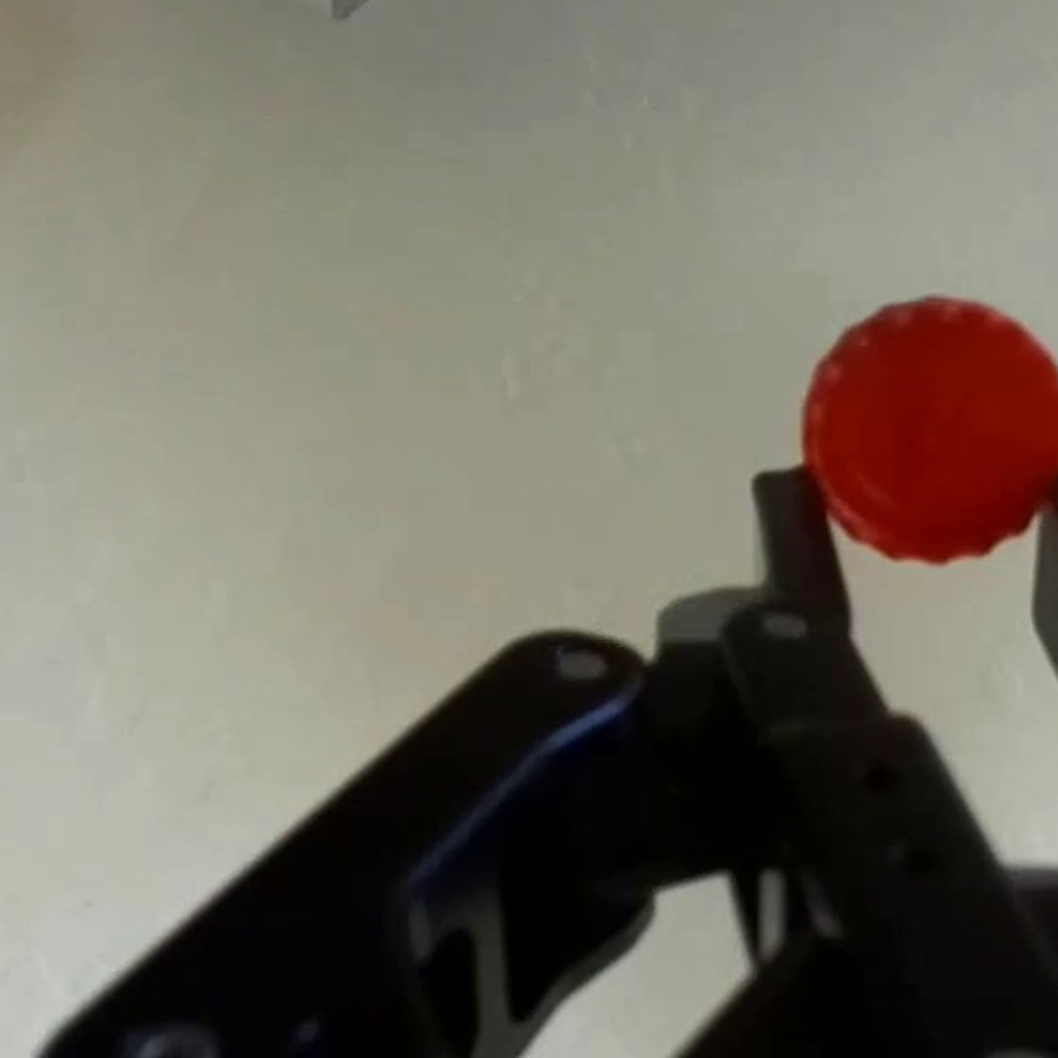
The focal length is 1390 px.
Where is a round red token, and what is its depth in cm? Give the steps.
Position in the image: (937, 417)
Edges: (880, 312), (996, 544)
Apparent size = sqrt((996 - 880)^2 + (544 - 312)^2) = 259 px
Physical size ≈ 3.0 cm
Depth = focal length * physical size / apparent size = 1390 * 3.0 / 259 = 16.1 cm
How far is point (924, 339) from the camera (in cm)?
16.2
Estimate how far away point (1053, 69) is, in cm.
37.1
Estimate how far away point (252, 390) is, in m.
0.388
